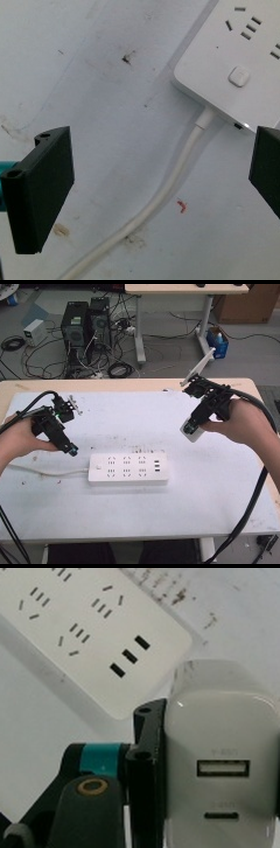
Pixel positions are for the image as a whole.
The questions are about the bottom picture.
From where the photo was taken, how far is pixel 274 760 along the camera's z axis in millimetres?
88

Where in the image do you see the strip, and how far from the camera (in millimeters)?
[54, 606], 278 millimeters

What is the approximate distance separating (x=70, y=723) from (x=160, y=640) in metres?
0.106

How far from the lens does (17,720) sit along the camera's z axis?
0.315m

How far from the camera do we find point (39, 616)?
0.280 meters

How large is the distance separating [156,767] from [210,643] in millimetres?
227

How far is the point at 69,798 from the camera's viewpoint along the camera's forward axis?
0.068m

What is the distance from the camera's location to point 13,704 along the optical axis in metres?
0.315

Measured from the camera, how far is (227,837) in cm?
9.7

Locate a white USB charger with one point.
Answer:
(224, 773)

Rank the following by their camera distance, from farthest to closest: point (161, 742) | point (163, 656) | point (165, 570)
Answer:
point (165, 570) > point (163, 656) > point (161, 742)

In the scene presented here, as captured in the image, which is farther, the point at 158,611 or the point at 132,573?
the point at 132,573

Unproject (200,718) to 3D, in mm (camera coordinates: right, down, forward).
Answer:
(15, 3, 87)

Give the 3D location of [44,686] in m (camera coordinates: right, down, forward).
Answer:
(-0.080, -0.019, 0.311)

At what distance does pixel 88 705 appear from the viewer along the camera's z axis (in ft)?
1.004

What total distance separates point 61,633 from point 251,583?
0.520 ft

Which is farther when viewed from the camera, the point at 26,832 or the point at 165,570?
the point at 165,570

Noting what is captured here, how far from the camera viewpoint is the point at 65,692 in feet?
1.012

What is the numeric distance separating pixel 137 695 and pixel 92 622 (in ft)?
0.216
